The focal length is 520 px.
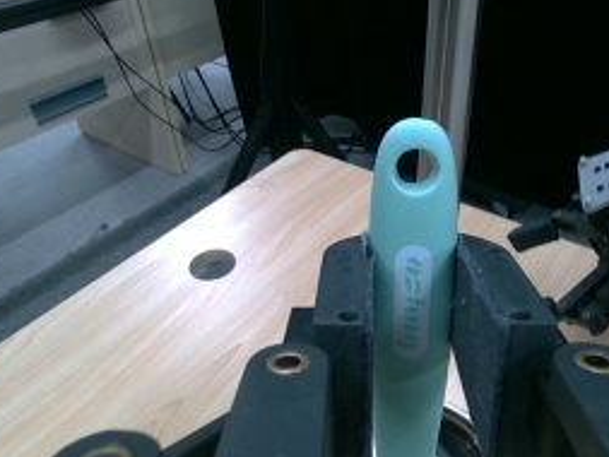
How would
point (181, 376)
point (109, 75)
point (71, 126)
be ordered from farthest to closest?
point (71, 126), point (109, 75), point (181, 376)

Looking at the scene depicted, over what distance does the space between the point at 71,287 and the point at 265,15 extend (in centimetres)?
87.6

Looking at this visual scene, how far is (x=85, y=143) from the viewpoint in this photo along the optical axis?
2.051 meters

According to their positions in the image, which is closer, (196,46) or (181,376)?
(181,376)

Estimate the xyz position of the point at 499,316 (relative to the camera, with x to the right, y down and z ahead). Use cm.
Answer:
(2.9, 1.3, 7.6)

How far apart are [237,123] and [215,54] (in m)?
0.315

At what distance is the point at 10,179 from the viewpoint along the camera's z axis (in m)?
1.882

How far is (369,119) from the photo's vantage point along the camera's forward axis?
168.6 centimetres

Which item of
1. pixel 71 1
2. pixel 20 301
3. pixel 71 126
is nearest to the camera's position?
pixel 71 1

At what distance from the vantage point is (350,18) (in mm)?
1514

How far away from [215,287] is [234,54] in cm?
129.0

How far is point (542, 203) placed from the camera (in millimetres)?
1251

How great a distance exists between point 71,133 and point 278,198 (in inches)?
67.79

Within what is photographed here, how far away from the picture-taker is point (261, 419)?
6.0 cm

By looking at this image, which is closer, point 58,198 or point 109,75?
point 109,75

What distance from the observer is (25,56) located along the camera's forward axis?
136.9 cm

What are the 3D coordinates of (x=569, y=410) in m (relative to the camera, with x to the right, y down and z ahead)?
(0.033, 0.023, 0.061)

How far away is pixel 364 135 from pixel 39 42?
3.099 ft

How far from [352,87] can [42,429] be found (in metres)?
1.417

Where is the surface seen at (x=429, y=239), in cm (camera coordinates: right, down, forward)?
(2.5, 0.2, 10.0)

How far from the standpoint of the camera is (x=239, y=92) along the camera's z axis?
1748 mm

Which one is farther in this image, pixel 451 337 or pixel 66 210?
pixel 66 210

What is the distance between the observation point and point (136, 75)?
1604mm
